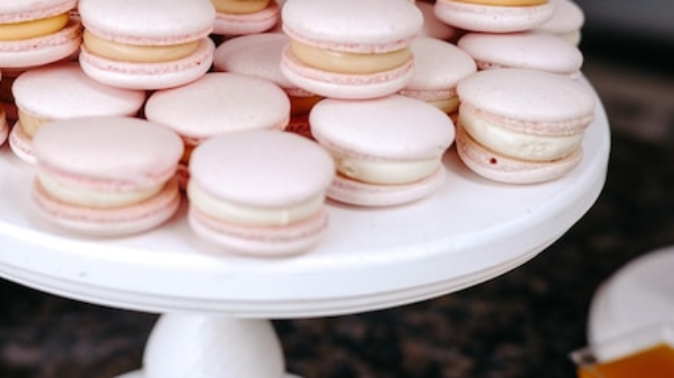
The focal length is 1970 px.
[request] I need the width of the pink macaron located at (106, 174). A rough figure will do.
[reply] 5 centimeters
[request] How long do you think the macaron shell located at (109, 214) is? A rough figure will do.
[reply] 5 centimeters
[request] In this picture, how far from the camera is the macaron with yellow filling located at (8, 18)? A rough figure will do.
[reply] 70 centimeters
